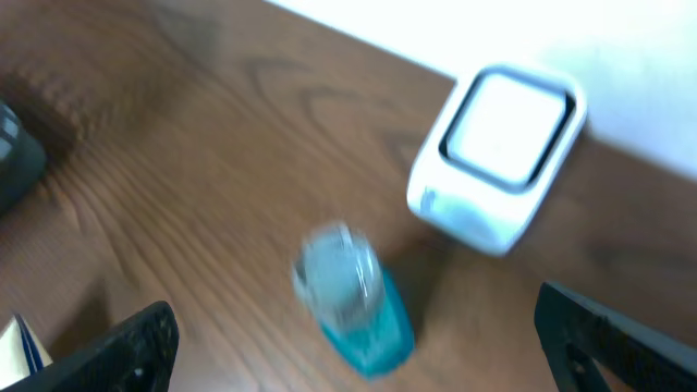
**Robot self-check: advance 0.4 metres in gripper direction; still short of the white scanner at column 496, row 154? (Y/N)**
N.

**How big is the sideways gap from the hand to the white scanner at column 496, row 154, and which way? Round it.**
0.10 metres to the right.

